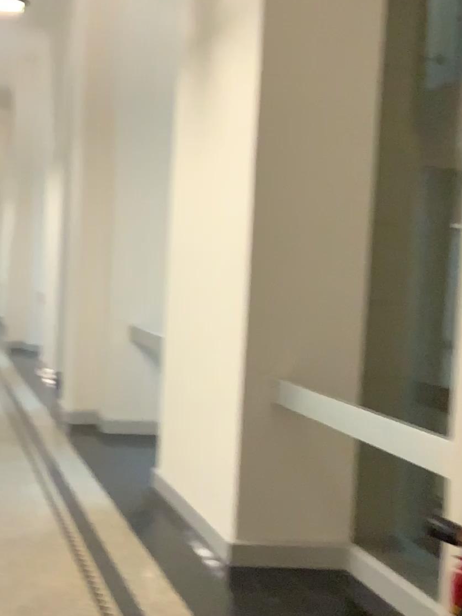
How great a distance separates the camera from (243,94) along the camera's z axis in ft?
14.8

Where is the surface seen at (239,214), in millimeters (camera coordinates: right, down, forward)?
(42, -468, 4472)

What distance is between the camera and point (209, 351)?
16.2 feet

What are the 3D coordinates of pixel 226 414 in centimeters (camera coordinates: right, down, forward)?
(-2, 55, 464)

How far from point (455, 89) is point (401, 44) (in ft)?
1.58

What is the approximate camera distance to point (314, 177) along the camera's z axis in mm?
4435

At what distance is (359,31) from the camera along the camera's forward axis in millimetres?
4401

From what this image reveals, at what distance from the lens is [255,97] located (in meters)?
4.41

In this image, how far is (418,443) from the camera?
319 cm

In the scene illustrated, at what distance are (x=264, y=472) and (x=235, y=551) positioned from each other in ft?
1.49

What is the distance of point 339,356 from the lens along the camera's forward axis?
4460mm

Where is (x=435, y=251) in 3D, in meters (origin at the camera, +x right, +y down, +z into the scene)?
(1.10, -0.30, 4.79)

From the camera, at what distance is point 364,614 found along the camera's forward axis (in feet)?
12.8

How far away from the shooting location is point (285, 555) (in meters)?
4.53
